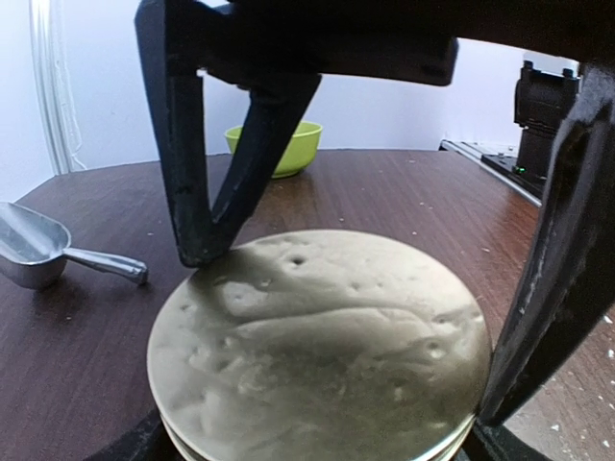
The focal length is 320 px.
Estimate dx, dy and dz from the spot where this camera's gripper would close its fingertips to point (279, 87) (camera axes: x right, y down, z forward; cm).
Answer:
(-1.3, -10.2, 0.2)

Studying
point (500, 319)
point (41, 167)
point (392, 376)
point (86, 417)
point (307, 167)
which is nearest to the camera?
point (392, 376)

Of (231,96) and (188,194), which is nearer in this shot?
(188,194)

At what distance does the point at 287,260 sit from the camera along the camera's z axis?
9.1cm

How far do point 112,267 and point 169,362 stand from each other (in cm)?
15.1

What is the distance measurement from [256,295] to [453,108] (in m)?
0.57

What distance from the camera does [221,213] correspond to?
0.10 meters

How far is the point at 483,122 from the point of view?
531 millimetres

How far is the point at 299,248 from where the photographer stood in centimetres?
9.6

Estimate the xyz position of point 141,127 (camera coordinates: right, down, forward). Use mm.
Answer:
(-303, -197, 485)

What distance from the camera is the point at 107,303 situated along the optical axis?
17.1 cm

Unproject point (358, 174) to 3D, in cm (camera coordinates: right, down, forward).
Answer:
(4.9, -7.6, 36.5)

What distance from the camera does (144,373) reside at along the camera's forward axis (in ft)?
0.43

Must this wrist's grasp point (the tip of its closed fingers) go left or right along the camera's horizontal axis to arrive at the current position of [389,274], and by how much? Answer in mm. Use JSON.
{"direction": "right", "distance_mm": 19}

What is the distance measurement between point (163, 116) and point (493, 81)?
61.5 centimetres

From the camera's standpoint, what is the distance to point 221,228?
9.4 centimetres

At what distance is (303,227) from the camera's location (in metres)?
0.25

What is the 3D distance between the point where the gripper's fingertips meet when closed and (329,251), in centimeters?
5.0

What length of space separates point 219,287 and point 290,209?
20.4 cm

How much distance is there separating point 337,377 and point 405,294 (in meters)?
0.03

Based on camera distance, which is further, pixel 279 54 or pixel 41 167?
pixel 41 167

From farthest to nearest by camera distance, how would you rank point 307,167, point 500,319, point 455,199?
1. point 307,167
2. point 455,199
3. point 500,319

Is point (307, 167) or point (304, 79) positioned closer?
point (304, 79)

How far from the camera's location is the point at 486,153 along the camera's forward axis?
480mm

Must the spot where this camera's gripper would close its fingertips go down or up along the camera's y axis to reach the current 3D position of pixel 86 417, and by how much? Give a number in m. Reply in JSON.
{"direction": "down", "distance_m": 0.025}

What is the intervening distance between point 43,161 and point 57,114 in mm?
92

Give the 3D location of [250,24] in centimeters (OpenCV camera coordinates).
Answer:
(-1.9, -6.2, 7.8)
